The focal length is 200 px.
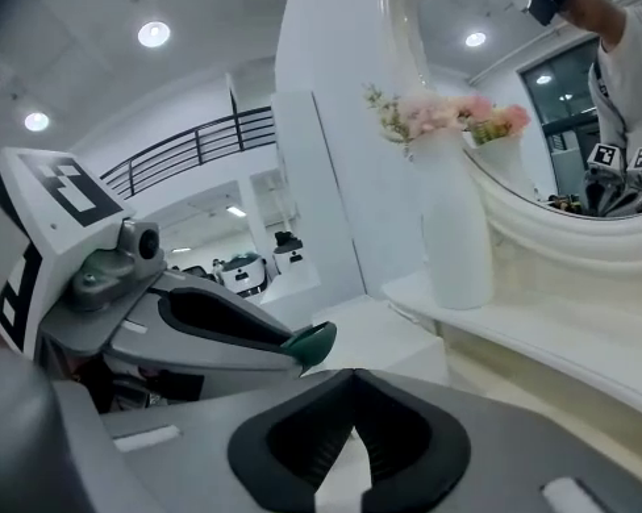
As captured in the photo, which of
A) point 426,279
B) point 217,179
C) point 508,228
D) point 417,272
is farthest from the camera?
point 217,179

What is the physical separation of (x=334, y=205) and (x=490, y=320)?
3.272 ft

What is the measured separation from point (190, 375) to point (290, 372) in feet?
0.17

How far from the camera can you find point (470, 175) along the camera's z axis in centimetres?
20.7

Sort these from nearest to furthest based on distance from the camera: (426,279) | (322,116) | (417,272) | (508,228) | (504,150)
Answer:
(508,228) → (504,150) → (426,279) → (417,272) → (322,116)

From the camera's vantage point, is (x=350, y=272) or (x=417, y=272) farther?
(x=350, y=272)

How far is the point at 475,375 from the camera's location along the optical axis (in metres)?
0.19

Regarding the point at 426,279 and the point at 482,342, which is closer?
the point at 482,342

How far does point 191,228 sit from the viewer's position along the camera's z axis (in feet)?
13.46

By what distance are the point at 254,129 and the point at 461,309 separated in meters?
4.13

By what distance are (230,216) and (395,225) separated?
4254 mm

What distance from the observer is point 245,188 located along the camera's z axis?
10.576ft

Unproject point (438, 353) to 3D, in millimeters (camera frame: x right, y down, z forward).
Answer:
(136, 114, 192)

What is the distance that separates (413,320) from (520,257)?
0.19m

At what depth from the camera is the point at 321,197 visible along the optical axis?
1.09 metres

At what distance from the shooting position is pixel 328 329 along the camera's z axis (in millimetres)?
122

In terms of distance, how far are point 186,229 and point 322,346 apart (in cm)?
499.2

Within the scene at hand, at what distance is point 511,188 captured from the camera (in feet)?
0.66

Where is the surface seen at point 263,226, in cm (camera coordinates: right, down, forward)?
(-94.2, -48.6, 327.0)

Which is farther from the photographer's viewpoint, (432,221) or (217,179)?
(217,179)

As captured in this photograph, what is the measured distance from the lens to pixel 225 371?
0.271 ft

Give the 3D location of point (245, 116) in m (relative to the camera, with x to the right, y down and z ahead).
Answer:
(-1.467, -2.580, 3.279)

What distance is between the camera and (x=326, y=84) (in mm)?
796
